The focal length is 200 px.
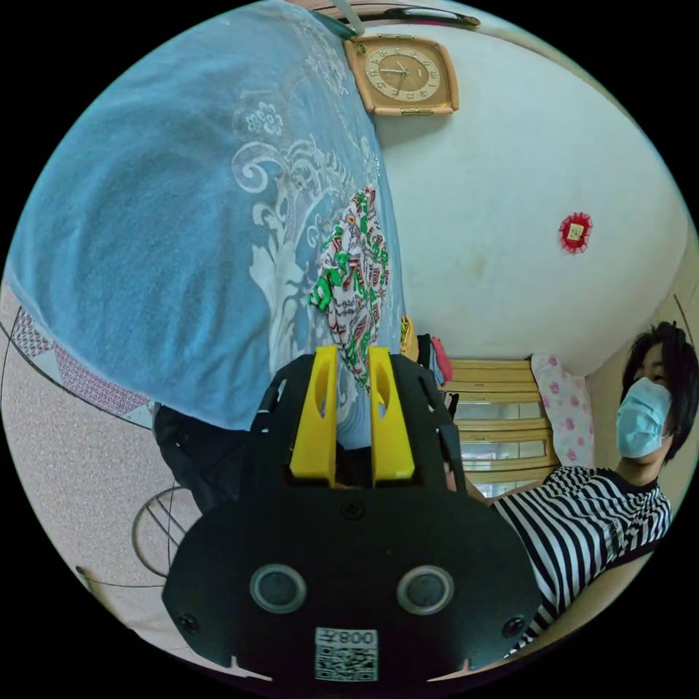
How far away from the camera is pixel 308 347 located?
211 millimetres

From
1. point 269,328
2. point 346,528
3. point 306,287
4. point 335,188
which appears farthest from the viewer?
point 335,188

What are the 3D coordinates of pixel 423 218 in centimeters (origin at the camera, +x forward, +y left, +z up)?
(93.7, -39.1, 74.1)

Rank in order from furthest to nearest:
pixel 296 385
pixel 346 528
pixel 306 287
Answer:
pixel 306 287, pixel 296 385, pixel 346 528

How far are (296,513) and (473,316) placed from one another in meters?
1.85

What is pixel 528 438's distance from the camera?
150.6 cm

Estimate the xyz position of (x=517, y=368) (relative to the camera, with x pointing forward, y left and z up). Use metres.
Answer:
(1.848, -1.854, -0.153)

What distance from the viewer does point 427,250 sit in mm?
1117

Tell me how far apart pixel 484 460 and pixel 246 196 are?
7.646ft

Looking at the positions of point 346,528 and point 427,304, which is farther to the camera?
point 427,304

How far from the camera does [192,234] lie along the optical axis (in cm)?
7.8

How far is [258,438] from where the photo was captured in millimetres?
70

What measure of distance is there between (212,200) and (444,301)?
64.36 inches

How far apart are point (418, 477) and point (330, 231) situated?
298 mm

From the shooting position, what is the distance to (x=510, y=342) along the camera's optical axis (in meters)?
1.72

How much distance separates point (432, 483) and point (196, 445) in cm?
37.1

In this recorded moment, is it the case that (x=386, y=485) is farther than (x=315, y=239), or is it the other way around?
(x=315, y=239)

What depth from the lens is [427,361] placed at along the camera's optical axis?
160.3 centimetres

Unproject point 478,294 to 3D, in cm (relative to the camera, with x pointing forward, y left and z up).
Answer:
(132.1, -94.7, 44.7)

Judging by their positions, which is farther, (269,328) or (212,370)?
(269,328)

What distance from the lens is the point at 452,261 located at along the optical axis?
113.5 centimetres

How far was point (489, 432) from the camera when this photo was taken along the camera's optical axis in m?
1.70

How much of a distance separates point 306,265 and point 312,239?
38mm
